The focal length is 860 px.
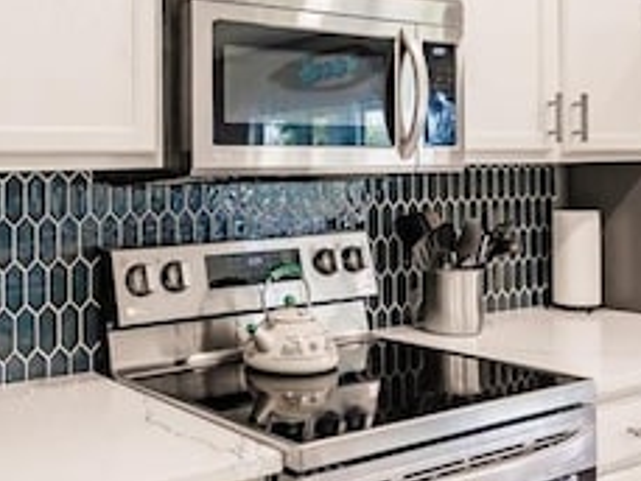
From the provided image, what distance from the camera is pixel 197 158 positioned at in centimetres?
164

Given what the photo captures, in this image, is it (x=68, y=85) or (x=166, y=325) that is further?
(x=166, y=325)

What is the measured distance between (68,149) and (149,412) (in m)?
0.52

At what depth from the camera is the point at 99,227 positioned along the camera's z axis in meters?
1.90

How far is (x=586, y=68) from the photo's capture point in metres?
2.58

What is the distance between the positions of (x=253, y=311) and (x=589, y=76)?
118 cm

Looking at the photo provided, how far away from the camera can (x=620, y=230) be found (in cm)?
299

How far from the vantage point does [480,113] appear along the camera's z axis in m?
2.30

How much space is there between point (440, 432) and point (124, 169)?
2.47 feet

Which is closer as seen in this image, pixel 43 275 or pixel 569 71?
pixel 43 275

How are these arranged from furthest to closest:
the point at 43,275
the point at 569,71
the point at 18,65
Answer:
the point at 569,71 → the point at 43,275 → the point at 18,65

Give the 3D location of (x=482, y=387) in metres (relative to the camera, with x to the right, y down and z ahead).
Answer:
(0.31, 0.30, 1.88)

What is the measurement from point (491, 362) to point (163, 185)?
0.86m

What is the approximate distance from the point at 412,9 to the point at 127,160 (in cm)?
78

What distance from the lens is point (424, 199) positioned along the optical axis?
2.66 meters

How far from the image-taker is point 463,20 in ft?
7.16

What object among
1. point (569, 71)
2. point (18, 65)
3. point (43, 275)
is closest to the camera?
point (18, 65)

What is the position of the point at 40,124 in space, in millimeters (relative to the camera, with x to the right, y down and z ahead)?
(-500, -209, 1472)

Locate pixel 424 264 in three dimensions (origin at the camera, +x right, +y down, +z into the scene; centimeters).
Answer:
(27, 7, 260)

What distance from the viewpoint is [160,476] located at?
127cm

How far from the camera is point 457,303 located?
96.0 inches

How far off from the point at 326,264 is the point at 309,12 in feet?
2.34

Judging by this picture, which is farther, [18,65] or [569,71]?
[569,71]
